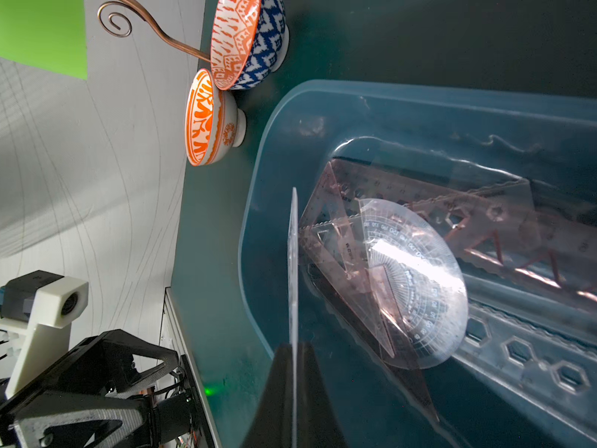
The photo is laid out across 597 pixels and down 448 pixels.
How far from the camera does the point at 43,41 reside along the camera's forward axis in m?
0.175

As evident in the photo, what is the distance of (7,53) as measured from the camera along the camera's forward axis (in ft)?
0.566

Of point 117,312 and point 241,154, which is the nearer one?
point 241,154

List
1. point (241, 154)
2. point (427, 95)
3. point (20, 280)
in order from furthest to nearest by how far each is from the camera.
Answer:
point (241, 154) → point (20, 280) → point (427, 95)

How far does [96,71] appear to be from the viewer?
0.426 m

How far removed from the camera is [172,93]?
19.74 inches

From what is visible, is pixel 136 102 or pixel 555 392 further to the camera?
pixel 136 102

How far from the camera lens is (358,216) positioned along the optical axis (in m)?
0.180

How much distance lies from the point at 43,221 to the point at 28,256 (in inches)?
3.08

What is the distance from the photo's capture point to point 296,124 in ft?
0.574

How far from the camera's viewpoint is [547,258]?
11.7 cm

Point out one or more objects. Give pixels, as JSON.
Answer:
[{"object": "clear triangular set square", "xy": [294, 252]}, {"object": "clear protractor", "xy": [412, 280]}]

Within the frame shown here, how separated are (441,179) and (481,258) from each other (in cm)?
4.4

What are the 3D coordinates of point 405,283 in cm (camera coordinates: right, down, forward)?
(6.4, 3.4, 15.8)

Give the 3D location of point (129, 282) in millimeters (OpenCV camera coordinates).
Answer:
(-429, 139, 614)

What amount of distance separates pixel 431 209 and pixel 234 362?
32.7 cm

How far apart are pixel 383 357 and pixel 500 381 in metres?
0.063

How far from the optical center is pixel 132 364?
0.248 m
